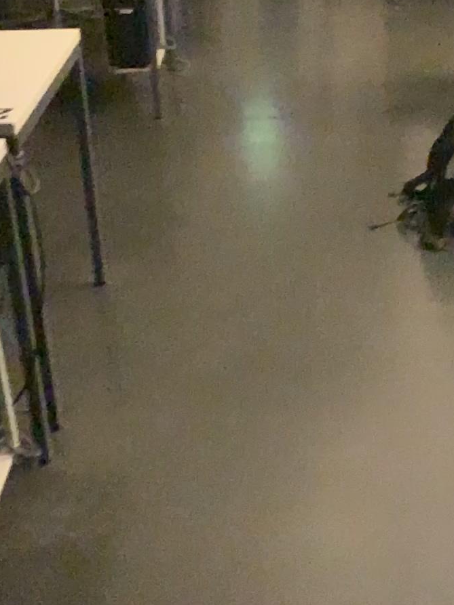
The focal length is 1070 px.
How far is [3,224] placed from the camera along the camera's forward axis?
2222mm

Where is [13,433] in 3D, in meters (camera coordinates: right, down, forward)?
(-0.46, 0.28, 2.32)

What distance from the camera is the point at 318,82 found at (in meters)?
4.97

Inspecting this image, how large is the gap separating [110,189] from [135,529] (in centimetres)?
194

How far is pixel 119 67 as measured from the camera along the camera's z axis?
4.73 metres

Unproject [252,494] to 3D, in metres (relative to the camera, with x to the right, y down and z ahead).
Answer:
(0.05, 0.40, 2.25)

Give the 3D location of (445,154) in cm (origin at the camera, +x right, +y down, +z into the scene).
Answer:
(67, -46, 331)

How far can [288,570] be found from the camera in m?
2.02

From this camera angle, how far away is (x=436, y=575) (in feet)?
6.52

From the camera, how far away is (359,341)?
9.17ft

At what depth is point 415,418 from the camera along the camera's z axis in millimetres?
2469

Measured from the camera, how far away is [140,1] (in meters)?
4.68

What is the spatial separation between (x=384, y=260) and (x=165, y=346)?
790mm

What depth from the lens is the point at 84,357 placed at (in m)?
2.80
